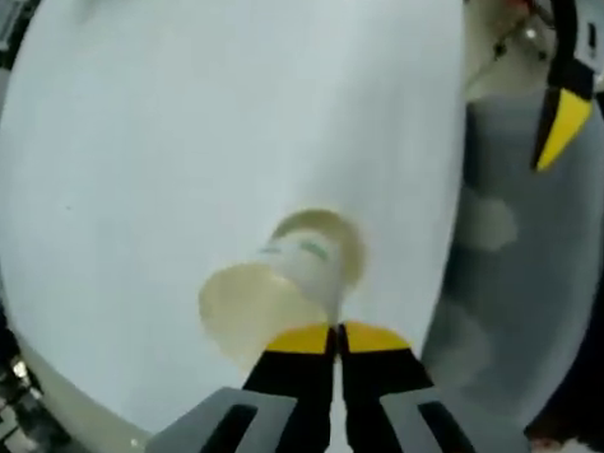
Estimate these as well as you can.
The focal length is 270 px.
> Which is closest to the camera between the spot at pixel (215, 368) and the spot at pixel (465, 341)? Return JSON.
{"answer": "spot at pixel (465, 341)"}
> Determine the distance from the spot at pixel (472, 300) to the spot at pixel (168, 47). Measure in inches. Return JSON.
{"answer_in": 20.9}
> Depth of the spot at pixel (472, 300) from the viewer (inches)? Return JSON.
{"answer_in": 11.3}
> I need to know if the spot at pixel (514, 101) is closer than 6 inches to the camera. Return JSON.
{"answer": false}
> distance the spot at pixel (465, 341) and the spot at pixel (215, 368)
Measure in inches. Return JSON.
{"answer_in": 13.9}
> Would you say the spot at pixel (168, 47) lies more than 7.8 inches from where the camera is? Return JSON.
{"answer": true}
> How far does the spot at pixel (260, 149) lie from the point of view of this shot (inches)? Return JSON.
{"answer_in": 11.6}
